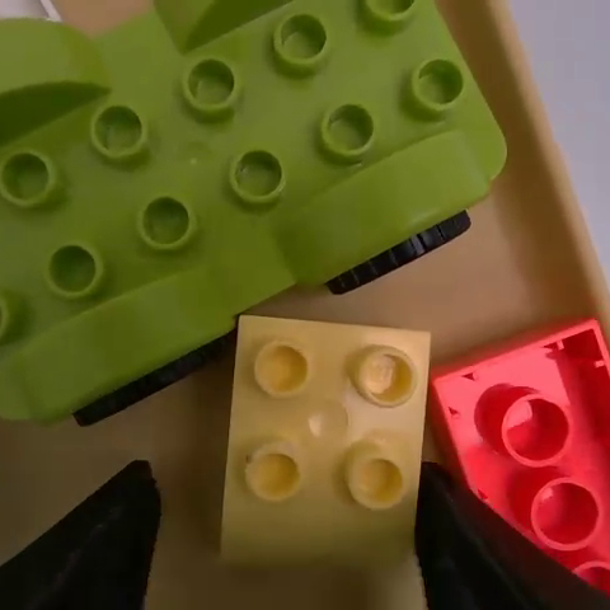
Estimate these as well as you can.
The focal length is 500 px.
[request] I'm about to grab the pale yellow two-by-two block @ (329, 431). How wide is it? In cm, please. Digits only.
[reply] 3.2
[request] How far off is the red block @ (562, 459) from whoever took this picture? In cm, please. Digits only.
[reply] 9.0
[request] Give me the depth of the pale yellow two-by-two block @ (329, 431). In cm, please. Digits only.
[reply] 8.1
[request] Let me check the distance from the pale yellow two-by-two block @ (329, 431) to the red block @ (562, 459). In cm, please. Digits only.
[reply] 4.5
